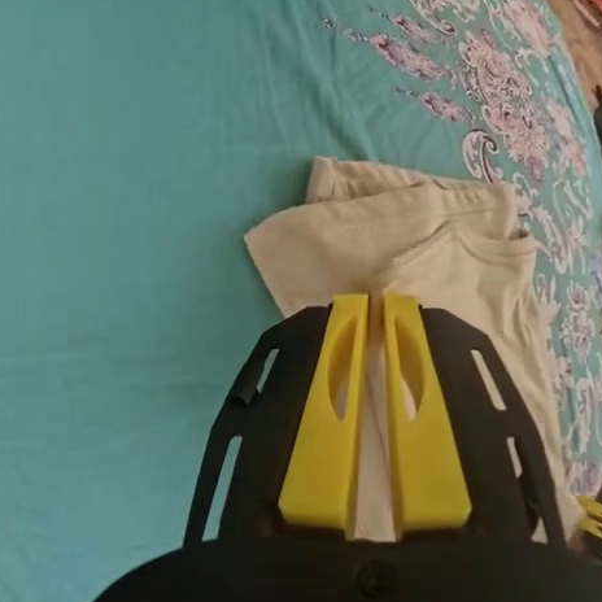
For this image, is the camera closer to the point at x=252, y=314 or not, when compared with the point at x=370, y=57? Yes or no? Yes
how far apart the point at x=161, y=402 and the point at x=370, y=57 0.355 metres
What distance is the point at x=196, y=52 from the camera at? 0.239 metres
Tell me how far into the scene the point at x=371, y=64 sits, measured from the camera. 0.318 metres
